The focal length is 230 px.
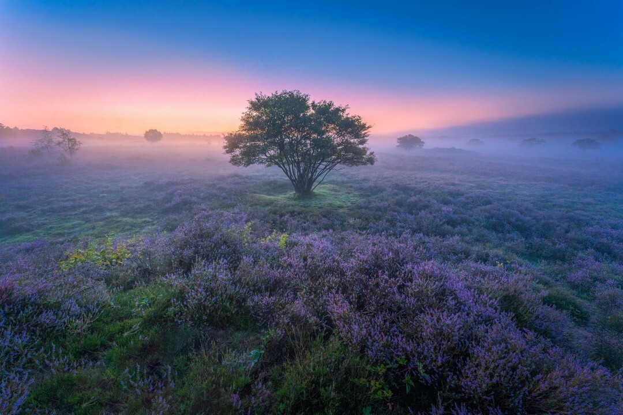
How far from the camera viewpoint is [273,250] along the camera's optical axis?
699 cm

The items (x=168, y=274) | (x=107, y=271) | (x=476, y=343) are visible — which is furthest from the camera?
(x=107, y=271)

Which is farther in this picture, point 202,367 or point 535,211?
point 535,211

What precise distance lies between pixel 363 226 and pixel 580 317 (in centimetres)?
872

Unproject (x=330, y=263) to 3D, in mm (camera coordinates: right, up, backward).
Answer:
(455, -1352, -5684)

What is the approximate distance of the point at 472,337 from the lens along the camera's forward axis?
129 inches

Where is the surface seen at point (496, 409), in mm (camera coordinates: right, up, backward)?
(1956, -2139, -2477)

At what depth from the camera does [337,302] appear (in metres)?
4.07

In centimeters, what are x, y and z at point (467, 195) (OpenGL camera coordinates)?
(1456, 116, -2184)

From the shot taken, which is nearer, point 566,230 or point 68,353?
point 68,353

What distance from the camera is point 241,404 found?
2.56 meters

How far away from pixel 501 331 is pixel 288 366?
9.68 feet

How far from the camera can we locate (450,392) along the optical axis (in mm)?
2721

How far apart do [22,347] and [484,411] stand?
5.60m

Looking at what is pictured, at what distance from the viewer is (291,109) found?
18031 mm

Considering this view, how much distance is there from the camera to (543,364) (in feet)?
9.47

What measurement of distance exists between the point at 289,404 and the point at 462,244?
10.5m

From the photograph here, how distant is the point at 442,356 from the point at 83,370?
4.47 metres

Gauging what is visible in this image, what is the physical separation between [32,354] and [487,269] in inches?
370

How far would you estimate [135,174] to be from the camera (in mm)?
36750

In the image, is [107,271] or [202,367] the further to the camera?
[107,271]

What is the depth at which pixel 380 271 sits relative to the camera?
191 inches

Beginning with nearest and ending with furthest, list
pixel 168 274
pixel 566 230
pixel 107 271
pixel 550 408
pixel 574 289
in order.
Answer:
1. pixel 550 408
2. pixel 168 274
3. pixel 107 271
4. pixel 574 289
5. pixel 566 230
